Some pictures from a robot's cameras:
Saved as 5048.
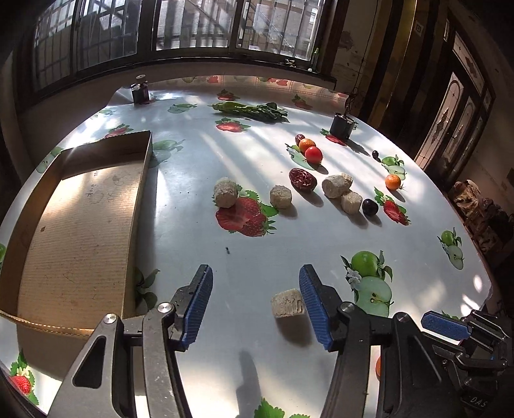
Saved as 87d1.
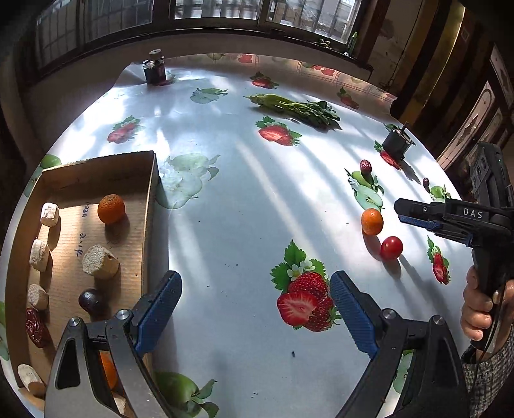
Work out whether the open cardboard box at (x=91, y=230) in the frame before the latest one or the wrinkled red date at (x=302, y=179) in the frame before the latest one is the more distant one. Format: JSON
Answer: {"answer": "wrinkled red date"}
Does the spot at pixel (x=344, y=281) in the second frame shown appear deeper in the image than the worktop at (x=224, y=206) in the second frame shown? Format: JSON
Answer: {"answer": false}
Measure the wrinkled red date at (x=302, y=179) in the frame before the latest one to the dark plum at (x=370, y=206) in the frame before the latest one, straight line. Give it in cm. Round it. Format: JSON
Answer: {"answer_cm": 11}
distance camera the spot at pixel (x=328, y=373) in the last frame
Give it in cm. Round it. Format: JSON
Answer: {"answer_cm": 13}
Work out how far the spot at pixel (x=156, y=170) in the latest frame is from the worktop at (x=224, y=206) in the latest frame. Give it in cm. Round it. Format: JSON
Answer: {"answer_cm": 9}
